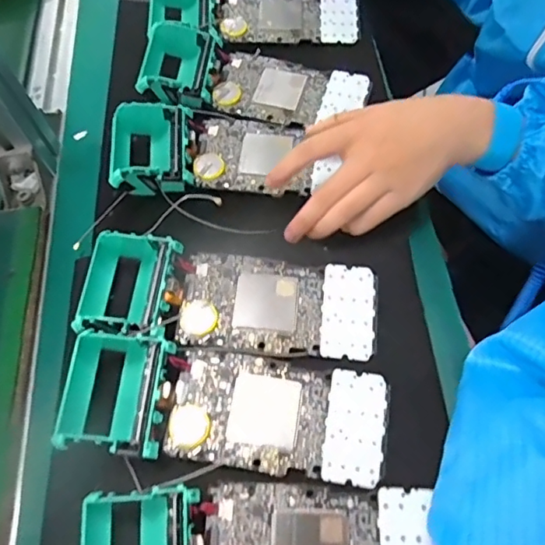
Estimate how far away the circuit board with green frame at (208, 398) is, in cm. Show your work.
Edges: (64, 386), (386, 427)
Physical size ≈ 19.7 cm
Size in the image = √((386 - 64)² + (427 - 386)²) = 325 px
Focal length ≈ 540 px
Depth = focal length · physical size / size in the image = 540 · 19.7 / 325 = 32.7 cm
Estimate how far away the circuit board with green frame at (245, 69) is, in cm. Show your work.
Edges: (144, 53), (317, 112)
Physical size ≈ 15.6 cm
Size in the image = √((317 - 144)² + (112 - 53)²) = 183 px
Depth = focal length · physical size / size in the image = 540 · 15.6 / 183 = 46.0 cm
